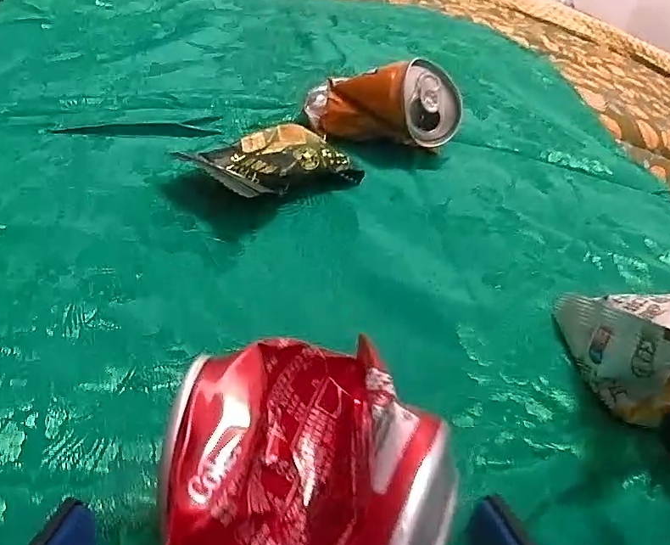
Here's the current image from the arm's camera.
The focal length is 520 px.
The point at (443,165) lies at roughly 321 mm from the camera.
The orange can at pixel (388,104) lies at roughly 288 mm from the camera.
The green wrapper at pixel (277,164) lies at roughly 251 mm from the camera.
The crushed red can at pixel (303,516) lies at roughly 95 mm from the camera.
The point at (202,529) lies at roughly 81 mm from the camera.
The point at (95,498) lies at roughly 121 mm from the camera.
